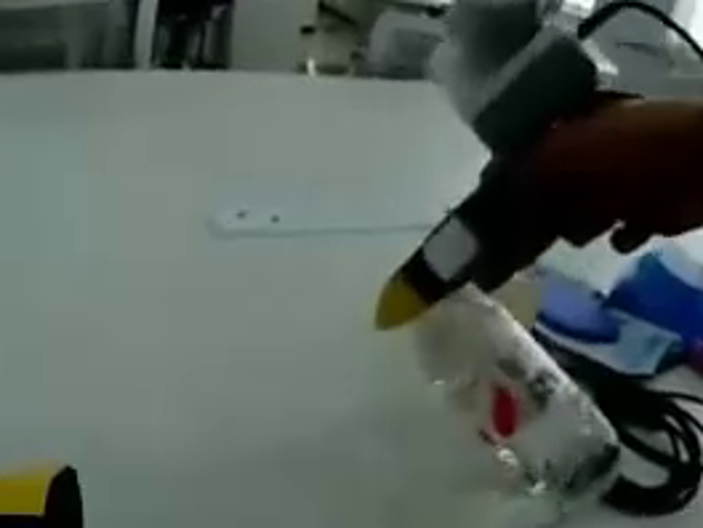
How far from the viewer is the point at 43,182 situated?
21.82 inches

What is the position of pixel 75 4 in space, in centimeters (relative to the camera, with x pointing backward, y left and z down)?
(-90.6, 54.3, -46.9)

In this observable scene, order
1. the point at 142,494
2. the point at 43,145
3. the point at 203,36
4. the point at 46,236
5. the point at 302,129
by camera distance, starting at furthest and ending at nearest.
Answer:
the point at 203,36, the point at 302,129, the point at 43,145, the point at 46,236, the point at 142,494

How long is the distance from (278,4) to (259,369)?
3.155 metres

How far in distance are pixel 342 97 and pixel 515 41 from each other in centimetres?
69.8

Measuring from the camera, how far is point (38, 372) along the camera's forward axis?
340mm

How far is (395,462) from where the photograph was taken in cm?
31.7

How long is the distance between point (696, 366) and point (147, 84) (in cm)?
86.6

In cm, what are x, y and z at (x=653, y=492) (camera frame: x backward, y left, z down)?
(-29.3, -17.9, 14.6)

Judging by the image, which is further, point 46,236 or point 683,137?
point 46,236

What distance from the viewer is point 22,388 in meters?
0.325

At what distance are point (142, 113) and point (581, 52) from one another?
0.679 meters

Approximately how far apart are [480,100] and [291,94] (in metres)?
0.686

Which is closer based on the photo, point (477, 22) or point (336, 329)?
point (477, 22)

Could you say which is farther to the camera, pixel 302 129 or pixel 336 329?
pixel 302 129

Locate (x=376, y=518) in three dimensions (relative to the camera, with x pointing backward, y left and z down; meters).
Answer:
(-0.284, -0.010, 0.137)

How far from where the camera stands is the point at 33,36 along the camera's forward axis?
90.5 cm

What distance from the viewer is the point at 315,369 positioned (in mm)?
378

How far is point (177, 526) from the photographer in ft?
0.874

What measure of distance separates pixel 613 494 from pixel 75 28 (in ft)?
3.639

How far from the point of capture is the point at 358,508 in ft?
0.949

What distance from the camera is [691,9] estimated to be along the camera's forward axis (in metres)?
2.328

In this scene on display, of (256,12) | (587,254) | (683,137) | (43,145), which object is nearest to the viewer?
(683,137)
